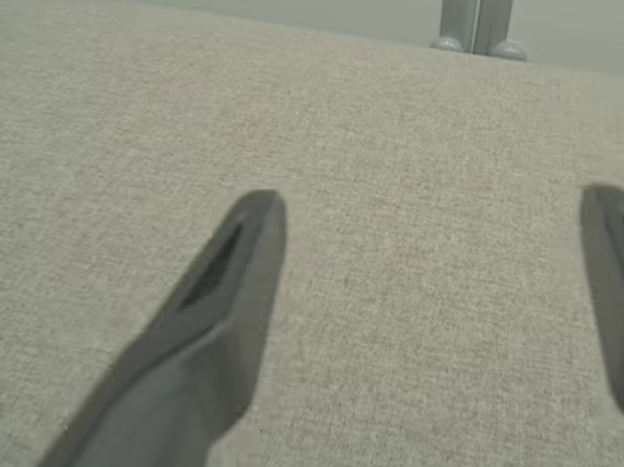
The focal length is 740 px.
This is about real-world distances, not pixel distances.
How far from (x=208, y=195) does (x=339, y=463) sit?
0.427 ft

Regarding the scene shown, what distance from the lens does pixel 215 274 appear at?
0.310 feet

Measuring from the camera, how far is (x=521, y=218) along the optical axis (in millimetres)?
301

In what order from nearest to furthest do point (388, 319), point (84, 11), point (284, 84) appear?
point (388, 319) < point (284, 84) < point (84, 11)

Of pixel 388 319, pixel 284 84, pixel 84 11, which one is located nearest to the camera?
pixel 388 319

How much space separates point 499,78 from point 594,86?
0.187 ft

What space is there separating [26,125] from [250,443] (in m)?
0.199

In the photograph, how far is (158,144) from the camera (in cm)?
33.6

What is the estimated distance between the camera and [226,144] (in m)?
0.337

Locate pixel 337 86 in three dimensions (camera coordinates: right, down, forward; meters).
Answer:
(0.014, -0.079, 0.394)

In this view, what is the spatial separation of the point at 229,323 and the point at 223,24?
0.412m

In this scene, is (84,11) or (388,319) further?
(84,11)

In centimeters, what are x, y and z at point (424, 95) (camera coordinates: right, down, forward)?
(6.1, -7.5, 39.1)

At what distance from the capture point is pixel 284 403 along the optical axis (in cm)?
23.3

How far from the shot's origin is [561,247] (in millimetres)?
288

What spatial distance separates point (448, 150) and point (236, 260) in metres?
0.259

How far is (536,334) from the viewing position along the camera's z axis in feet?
0.828

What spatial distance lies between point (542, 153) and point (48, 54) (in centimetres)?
26.8

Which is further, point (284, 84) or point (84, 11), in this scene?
point (84, 11)

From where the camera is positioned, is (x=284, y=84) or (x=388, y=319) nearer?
(x=388, y=319)

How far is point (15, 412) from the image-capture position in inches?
9.17

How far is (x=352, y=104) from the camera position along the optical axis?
1.230ft

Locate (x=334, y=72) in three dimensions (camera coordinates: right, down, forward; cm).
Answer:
(1.3, -9.0, 41.0)
